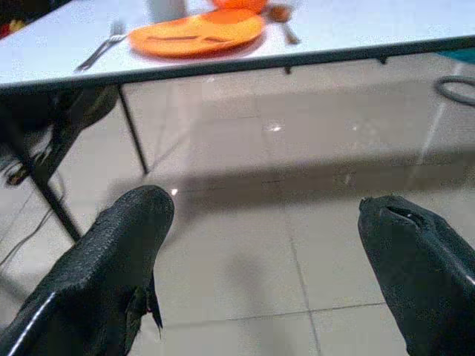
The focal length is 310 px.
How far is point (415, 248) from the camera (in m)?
0.072
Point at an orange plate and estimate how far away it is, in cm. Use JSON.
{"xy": [205, 33], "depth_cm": 51.8}
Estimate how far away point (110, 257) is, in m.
0.063
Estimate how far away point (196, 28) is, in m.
0.541
